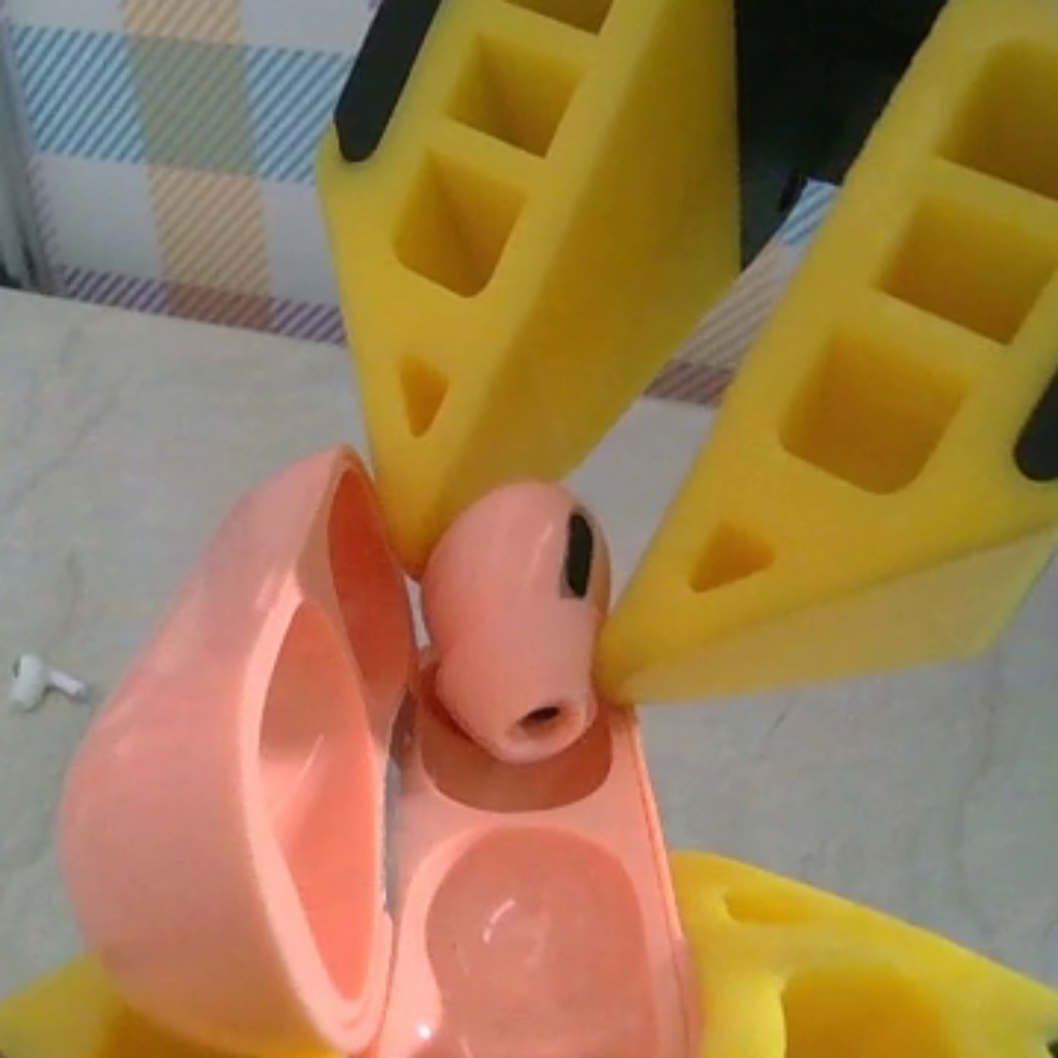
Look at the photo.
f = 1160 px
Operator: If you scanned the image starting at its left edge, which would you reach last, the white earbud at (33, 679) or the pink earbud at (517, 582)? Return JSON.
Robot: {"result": "the pink earbud"}
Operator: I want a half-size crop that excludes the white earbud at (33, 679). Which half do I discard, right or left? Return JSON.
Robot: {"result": "left"}
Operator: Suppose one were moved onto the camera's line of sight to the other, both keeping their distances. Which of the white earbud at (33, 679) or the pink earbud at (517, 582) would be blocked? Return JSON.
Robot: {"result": "the white earbud"}
